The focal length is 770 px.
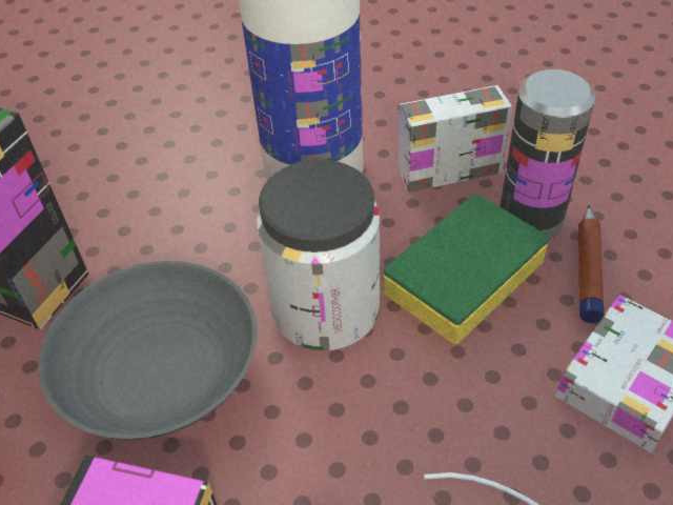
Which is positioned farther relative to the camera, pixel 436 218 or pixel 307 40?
pixel 436 218

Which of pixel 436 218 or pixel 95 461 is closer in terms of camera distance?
pixel 95 461

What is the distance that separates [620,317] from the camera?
0.529 meters

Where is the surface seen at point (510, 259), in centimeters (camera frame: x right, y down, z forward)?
(12.9, 0.5, 56.7)

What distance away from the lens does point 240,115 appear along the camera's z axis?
742mm

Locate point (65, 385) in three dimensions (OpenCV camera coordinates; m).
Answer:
(-0.180, 0.088, 0.520)

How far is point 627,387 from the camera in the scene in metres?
0.492

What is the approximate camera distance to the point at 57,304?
58.8 centimetres

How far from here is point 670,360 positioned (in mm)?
504

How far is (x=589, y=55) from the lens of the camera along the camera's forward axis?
2.580 feet

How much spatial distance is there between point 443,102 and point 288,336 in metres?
0.230

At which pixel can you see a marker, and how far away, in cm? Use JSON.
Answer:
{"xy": [590, 268], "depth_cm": 57.3}

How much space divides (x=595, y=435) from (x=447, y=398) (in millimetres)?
100

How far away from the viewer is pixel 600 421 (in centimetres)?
50.4

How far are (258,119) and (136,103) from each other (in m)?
0.192

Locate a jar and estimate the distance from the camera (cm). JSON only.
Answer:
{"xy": [321, 253], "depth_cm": 47.8}

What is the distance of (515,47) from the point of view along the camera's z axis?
0.800 m

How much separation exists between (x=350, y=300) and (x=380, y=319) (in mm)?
65

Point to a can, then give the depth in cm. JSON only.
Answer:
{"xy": [546, 147], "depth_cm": 53.9}

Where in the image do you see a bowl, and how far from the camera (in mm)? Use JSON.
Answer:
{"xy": [147, 349], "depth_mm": 558}
